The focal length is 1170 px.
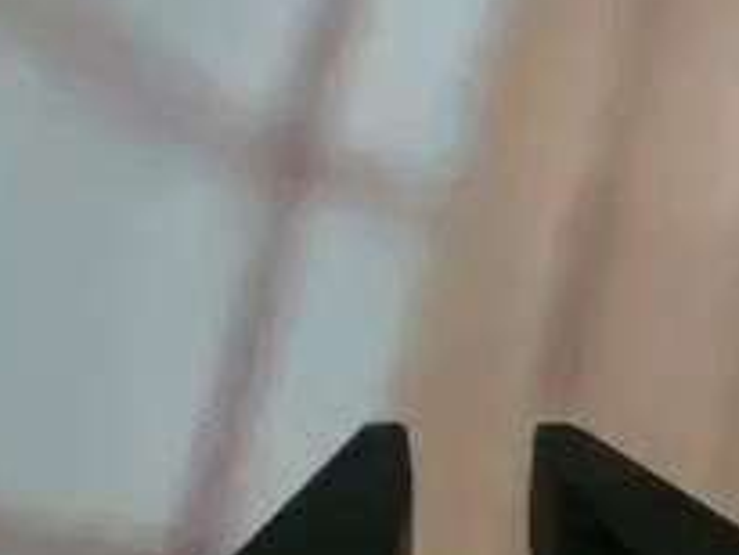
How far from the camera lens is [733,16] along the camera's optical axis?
0.269 metres

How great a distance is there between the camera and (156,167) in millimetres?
194

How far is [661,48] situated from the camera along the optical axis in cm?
25.6

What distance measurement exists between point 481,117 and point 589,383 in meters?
0.058

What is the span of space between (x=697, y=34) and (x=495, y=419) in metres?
0.103

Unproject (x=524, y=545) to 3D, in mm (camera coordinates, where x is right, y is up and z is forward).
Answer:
(30, -52, 225)

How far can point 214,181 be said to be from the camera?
199 millimetres

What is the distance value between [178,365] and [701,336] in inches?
4.71

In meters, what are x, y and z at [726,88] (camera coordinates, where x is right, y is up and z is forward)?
(0.081, 0.043, 0.265)

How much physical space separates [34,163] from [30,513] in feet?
0.179

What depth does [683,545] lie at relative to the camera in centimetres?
7.9

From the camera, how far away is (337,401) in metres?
0.207

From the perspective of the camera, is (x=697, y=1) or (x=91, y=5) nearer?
(x=91, y=5)

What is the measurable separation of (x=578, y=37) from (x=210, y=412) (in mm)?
112

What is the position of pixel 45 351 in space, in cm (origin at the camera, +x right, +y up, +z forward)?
(-5.1, -1.2, 18.3)

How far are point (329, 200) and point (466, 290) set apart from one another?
0.110ft

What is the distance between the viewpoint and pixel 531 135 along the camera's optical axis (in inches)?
9.25

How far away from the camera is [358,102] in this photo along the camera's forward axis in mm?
215

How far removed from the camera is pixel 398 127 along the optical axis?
0.717 ft
